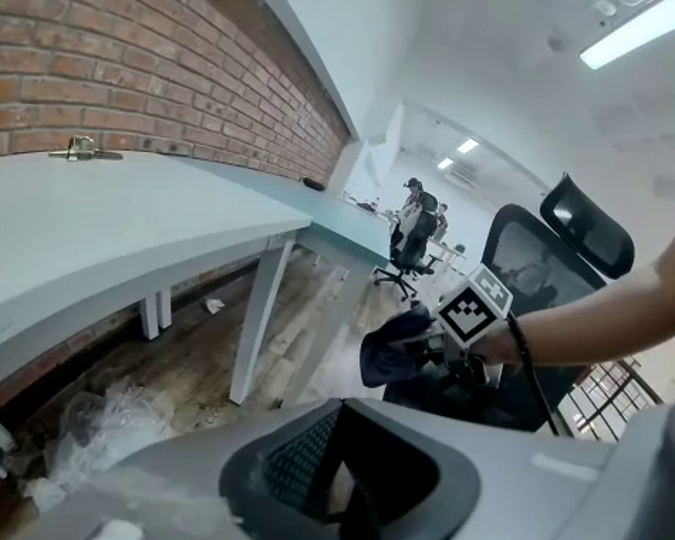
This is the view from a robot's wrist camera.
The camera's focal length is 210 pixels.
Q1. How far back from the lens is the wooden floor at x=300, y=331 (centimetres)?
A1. Estimated at 128.2 cm.

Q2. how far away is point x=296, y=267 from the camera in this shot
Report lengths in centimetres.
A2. 204.6 cm or so.

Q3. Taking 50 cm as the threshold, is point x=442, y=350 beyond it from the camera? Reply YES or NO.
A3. NO.

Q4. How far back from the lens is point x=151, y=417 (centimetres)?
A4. It's 50.1 cm away.

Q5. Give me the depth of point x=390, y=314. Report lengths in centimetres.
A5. That's 201.9 cm.

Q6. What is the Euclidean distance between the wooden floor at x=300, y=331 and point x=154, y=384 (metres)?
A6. The distance is about 0.831 m.

